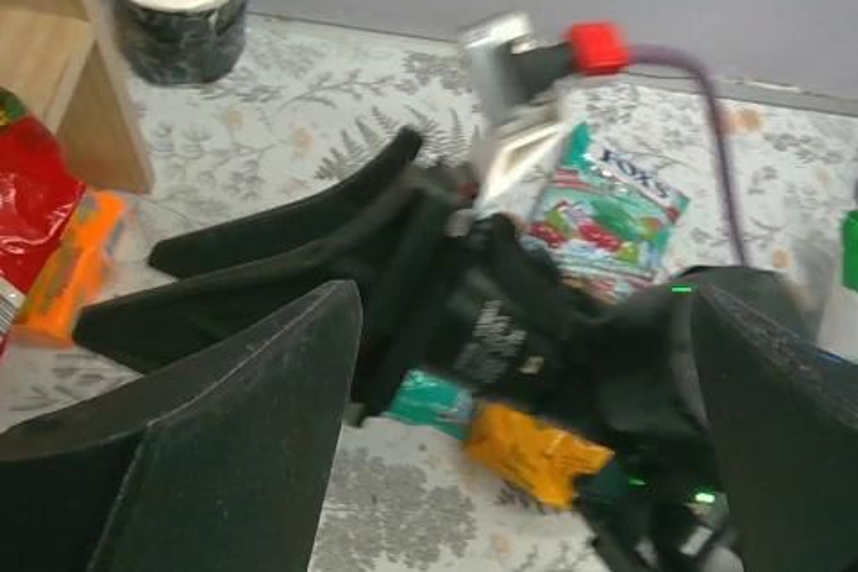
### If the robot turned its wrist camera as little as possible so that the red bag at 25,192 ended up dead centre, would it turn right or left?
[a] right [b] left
b

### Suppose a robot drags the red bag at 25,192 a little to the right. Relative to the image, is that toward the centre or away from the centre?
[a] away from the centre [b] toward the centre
b

